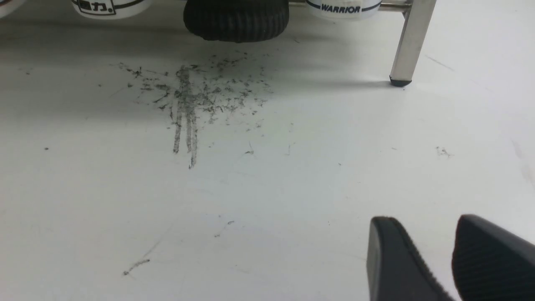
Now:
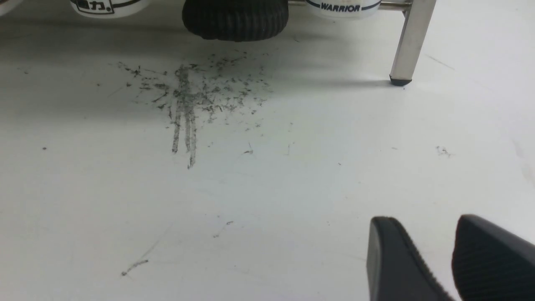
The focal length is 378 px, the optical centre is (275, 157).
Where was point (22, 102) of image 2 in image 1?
[24, 102]
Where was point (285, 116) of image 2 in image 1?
[286, 116]
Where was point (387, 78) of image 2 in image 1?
[387, 79]
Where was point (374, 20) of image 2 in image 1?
[374, 21]
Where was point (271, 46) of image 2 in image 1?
[271, 47]
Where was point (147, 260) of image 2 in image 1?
[148, 259]
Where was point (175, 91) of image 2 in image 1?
[176, 91]
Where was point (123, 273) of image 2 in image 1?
[124, 272]
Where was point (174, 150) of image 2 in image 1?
[175, 151]
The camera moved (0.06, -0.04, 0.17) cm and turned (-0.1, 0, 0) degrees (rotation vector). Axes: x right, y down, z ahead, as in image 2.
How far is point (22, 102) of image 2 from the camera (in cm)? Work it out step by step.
Match in image 1: (24, 102)
Lens distortion: small
Without the rotation = (24, 102) rotated by (0.1, 0, 0) degrees = (24, 101)
Shift in x = 24 - 22 = 2 px, too small to triangulate
Estimated depth ≈ 35.2 cm
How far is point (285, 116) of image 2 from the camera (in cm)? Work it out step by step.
Match in image 1: (286, 116)
Lens distortion: small
Without the rotation = (286, 116) rotated by (0.1, 0, 0) degrees = (286, 115)
Shift in x = 286 - 285 = 1 px, too small to triangulate
Estimated depth ≈ 35.0 cm
